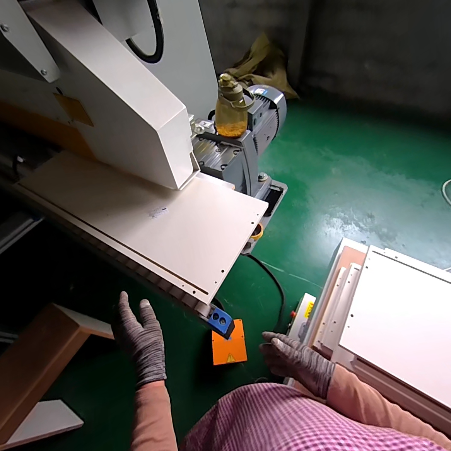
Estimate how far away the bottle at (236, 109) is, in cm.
80.7
